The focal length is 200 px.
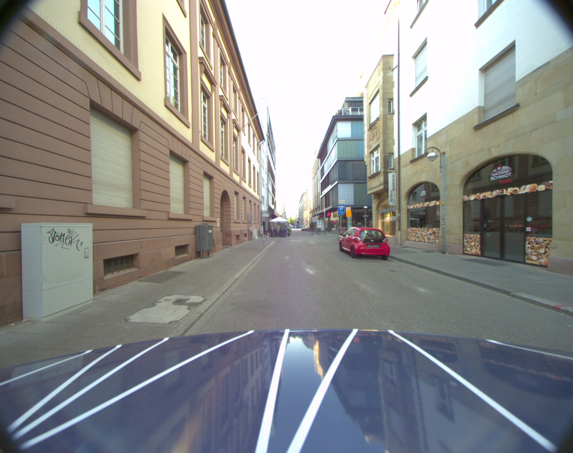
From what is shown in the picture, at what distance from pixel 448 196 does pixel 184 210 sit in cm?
1148

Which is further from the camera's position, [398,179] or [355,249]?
[398,179]

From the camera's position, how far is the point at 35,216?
3.26 m

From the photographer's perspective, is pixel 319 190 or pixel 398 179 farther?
pixel 319 190

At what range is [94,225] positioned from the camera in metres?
4.24

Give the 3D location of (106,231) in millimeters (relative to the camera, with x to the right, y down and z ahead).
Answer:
(-4048, 51, 4493)

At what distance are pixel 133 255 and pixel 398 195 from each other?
1429 cm

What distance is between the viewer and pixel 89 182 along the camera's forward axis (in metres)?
4.35

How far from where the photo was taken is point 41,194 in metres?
3.34

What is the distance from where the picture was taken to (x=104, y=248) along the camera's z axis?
4465 millimetres

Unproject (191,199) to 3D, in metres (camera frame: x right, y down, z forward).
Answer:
(-4.02, -1.23, 8.41)

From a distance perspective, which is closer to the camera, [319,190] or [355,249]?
[355,249]

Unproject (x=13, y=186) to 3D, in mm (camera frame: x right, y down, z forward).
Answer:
(-4085, -625, 2999)

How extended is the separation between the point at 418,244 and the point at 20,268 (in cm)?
1427

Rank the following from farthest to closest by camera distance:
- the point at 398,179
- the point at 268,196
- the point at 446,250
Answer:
1. the point at 268,196
2. the point at 398,179
3. the point at 446,250

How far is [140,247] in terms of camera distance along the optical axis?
5.46m

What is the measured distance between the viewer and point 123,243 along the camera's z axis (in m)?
4.97

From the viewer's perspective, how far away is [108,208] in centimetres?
481

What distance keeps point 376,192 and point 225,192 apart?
10.9 m

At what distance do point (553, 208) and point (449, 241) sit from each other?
12.7ft

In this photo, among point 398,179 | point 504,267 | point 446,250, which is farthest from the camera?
point 398,179

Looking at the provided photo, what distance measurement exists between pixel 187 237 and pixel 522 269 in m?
11.6

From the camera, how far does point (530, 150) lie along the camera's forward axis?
5.97m
